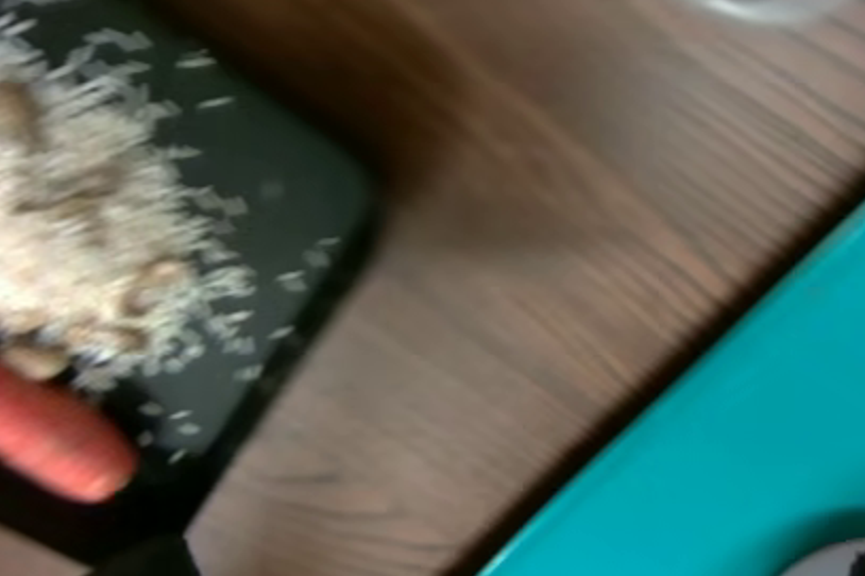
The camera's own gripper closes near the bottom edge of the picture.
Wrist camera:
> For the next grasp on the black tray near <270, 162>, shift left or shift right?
Left.
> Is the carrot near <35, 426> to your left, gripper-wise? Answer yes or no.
Yes.
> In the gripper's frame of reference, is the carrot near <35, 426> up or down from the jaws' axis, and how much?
Down by 6.3 centimeters.
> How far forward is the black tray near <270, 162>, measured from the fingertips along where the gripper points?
Approx. 15.2 centimeters.
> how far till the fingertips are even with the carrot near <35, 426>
Approx. 12.9 centimeters.
